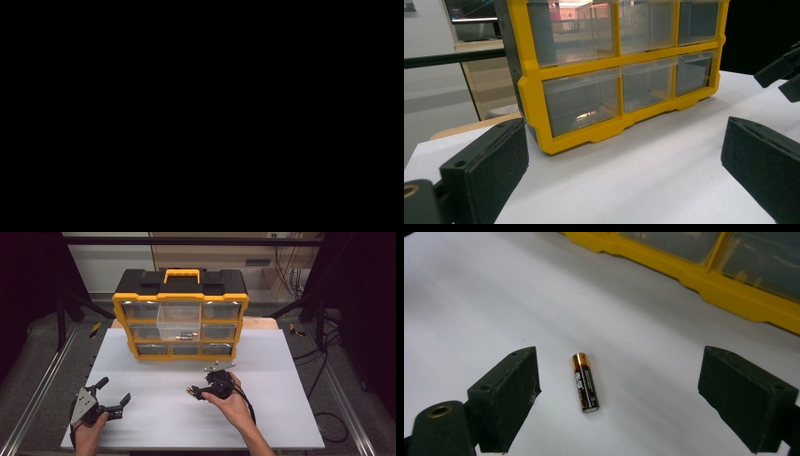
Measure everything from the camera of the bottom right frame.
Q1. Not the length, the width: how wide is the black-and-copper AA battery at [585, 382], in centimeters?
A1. 1.3 centimeters

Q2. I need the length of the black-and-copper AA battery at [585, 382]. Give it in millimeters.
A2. 49 millimeters

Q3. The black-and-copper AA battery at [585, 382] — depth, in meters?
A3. 0.163 meters

